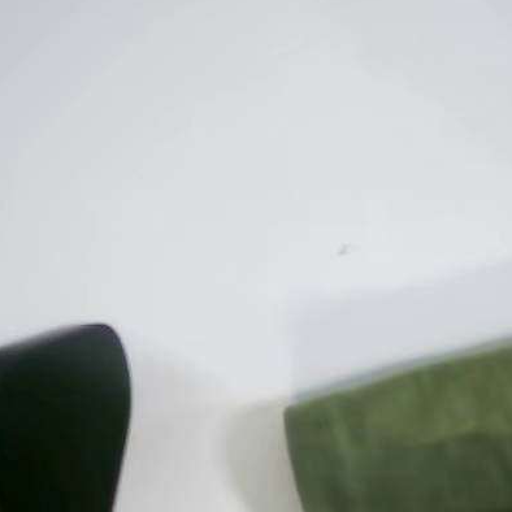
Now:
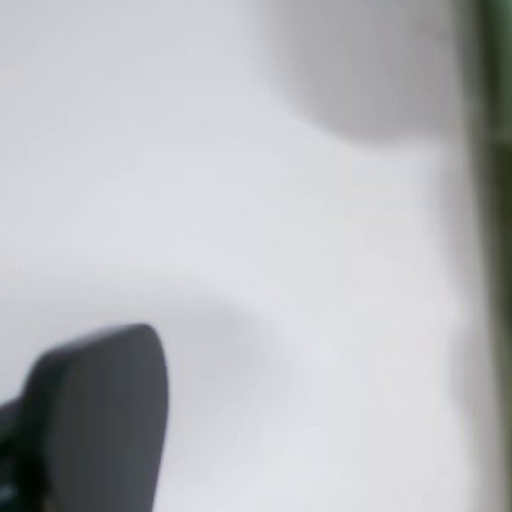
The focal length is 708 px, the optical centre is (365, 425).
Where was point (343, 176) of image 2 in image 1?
[304, 347]
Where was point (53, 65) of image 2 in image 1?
[104, 283]
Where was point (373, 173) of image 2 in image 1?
[326, 344]
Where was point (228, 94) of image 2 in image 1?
[221, 294]
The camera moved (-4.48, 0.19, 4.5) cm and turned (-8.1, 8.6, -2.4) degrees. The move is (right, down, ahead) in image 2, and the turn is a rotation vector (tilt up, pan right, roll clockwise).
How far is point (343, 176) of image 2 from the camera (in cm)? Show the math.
In image 1: (304, 347)
Lens distortion: small
Without the rotation = (304, 347) rotated by (8.1, -8.6, 2.4) degrees = (197, 235)
Parallax in x = 197 - 343 = -146 px
Pixels from centre = 197 - 365 = -168 px
Depth = (focal length * move right - pixels from centre * move ahead) / parallax = (708 * (-4.48) - (-168) * 4.5) / (-146) = (-3171.84 - (-756)) / (-146) = -2415.84 / (-146) = 16.5 cm
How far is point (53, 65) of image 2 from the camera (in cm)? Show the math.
In image 1: (104, 283)
Lens distortion: small
Without the rotation = (104, 283) rotated by (8.1, -8.6, 2.4) degrees = (-30, 146)
Parallax in x = -30 - 53 = -83 px
Pixels from centre = -30 - 365 = -395 px
Depth = (focal length * move right - pixels from centre * move ahead) / parallax = (708 * (-4.48) - (-395) * 4.5) / (-83) = (-3171.84 - (-1777.5)) / (-83) = -1394.34 / (-83) = 16.8 cm
